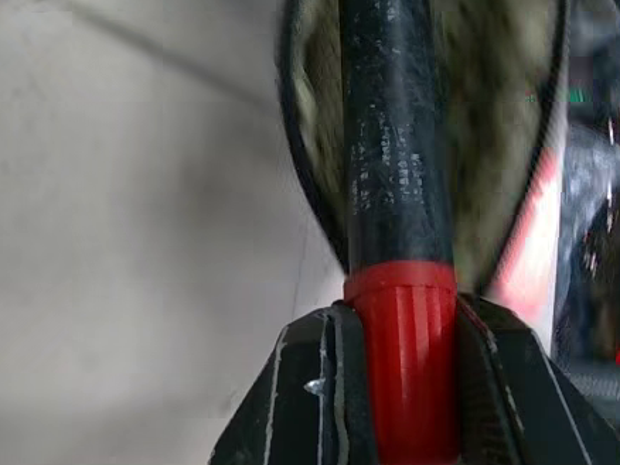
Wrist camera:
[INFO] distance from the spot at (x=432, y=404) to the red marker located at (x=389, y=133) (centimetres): 4.9
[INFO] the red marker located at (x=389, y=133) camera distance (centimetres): 10.3
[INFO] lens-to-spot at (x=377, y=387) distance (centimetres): 8.4
